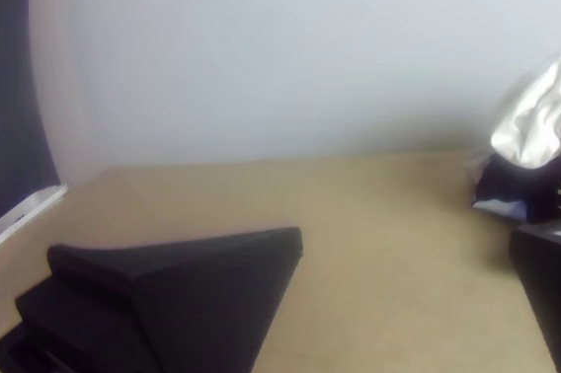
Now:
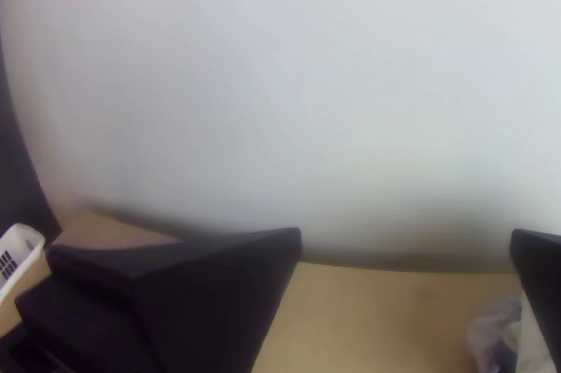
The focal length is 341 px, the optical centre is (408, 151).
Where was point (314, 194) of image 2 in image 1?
[331, 113]
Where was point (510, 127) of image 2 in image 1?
[486, 34]
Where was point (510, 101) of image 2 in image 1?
[482, 12]
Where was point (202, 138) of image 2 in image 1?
[236, 76]
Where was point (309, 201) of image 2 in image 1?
[326, 121]
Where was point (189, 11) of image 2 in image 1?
out of view
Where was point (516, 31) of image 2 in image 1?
out of view
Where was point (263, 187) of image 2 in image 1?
[286, 114]
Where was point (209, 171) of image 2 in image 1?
[239, 106]
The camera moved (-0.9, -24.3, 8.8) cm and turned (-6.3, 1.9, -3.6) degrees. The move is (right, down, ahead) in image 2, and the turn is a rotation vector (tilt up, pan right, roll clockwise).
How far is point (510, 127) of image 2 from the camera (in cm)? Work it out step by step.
In image 1: (486, 34)
Lens distortion: too large to triangulate
Estimated depth ~ 49.5 cm
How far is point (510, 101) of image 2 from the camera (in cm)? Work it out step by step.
In image 1: (482, 12)
Lens distortion: too large to triangulate
Estimated depth ~ 47.5 cm
